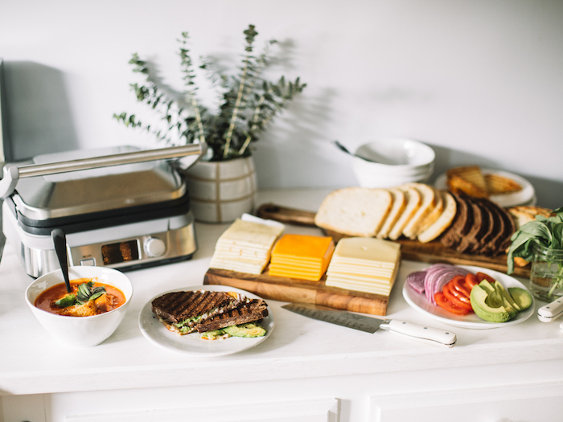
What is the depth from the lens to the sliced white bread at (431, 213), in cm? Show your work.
Edge pixels: (435, 188), (416, 235)
Actual size across the line of sight ≈ 14.3 cm
Size in the image = sqrt((435 - 416)^2 + (235 - 188)^2) = 51 px
Focal length ≈ 460 px
Distance = focal length * actual size / size in the image = 460 * 14.3 / 51 = 129.0 cm
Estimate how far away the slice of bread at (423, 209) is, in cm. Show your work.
Edge pixels: (419, 183), (414, 238)
Actual size across the line of sight ≈ 15.7 cm
Size in the image = sqrt((419 - 414)^2 + (238 - 183)^2) = 55 px
Distance = focal length * actual size / size in the image = 460 * 15.7 / 55 = 131.3 cm
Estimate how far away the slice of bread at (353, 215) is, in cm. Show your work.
Edge pixels: (318, 209), (387, 213)
Actual size across the line of sight ≈ 20.7 cm
Size in the image = sqrt((387 - 318)^2 + (213 - 209)^2) = 69 px
Distance = focal length * actual size / size in the image = 460 * 20.7 / 69 = 138.0 cm
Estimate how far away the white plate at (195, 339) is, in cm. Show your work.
Edge pixels: (138, 321), (274, 321)
Actual size across the line of sight ≈ 26.9 cm
Size in the image = 274 - 138 = 136 px
Distance = focal length * actual size / size in the image = 460 * 26.9 / 136 = 91.0 cm
